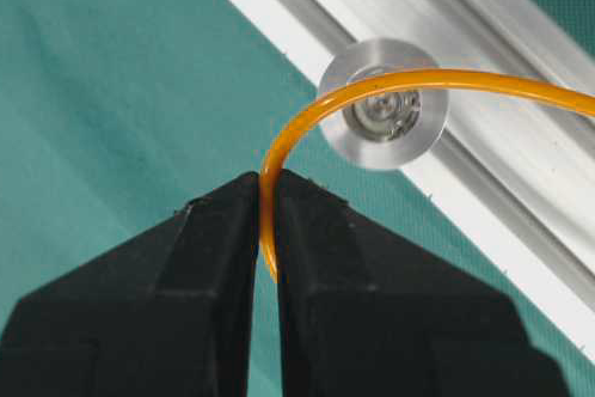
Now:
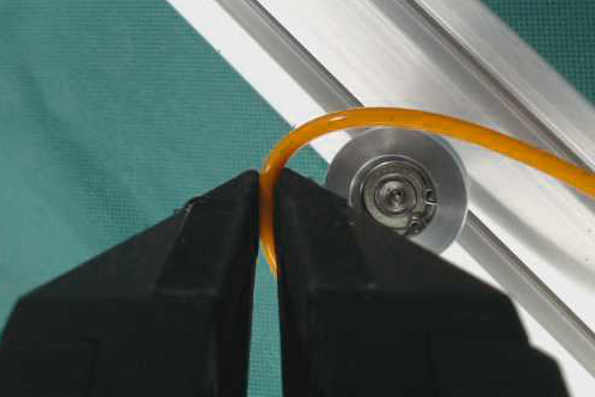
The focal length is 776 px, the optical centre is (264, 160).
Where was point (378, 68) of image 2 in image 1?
[367, 0]
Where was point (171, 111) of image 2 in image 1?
[167, 48]
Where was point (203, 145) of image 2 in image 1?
[198, 80]
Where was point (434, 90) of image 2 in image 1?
[418, 19]
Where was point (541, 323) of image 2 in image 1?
[514, 232]
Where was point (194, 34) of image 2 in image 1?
out of view
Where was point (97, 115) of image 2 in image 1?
[95, 53]
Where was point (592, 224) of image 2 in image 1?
[559, 140]
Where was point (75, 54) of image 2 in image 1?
out of view
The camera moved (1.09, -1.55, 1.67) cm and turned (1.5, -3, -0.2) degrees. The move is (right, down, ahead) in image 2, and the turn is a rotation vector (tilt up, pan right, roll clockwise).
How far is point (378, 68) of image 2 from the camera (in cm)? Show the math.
Match in image 1: (367, 0)
Lens distortion: small
With the camera's turn undone = (367, 0) rotated by (-1.5, 3, 0.2) degrees = (409, 20)
Shift in y = 20 - 68 = -48 px
Pixels from centre = 20 - 160 = -140 px
Depth = (focal length · move down - pixels from centre · move ahead) / shift = (776 · (-1.55) - (-140) · 1.67) / (-48) = (-1202.8 - (-233.8)) / (-48) = -969 / (-48) = 20.2 cm
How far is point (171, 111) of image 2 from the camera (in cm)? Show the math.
Match in image 1: (167, 48)
Lens distortion: small
With the camera's turn undone = (167, 48) rotated by (-1.5, 3, 0.2) degrees = (209, 69)
Shift in y = 69 - 111 = -42 px
Pixels from centre = 69 - 160 = -91 px
Depth = (focal length · move down - pixels from centre · move ahead) / shift = (776 · (-1.55) - (-91) · 1.67) / (-42) = (-1202.8 - (-151.97)) / (-42) = -1050.83 / (-42) = 25.0 cm
